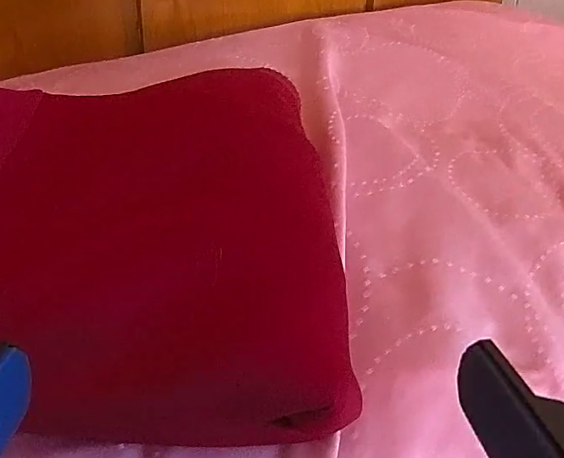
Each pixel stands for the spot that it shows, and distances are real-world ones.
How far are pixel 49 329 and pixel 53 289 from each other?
0.063 ft

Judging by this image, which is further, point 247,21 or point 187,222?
point 247,21

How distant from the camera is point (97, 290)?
190 millimetres

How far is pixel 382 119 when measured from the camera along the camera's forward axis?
19.27 inches

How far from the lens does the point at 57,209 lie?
0.741 feet

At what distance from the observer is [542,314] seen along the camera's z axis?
31.2 cm

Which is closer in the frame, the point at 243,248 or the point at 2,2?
the point at 243,248

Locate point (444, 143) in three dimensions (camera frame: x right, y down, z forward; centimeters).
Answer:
(15.3, -7.8, 46.7)

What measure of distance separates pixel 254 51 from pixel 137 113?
1.132 ft

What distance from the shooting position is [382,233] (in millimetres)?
364

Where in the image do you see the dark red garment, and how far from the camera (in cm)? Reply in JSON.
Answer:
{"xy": [141, 246], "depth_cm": 21.3}

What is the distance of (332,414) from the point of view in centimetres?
18.1

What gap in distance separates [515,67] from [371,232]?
410mm

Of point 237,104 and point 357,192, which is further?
point 357,192

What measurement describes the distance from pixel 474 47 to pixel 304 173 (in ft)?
1.680

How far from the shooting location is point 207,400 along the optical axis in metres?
0.170

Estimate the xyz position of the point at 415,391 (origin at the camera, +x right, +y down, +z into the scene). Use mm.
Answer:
(70, 84, 256)

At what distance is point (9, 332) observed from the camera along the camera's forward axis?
16.7cm
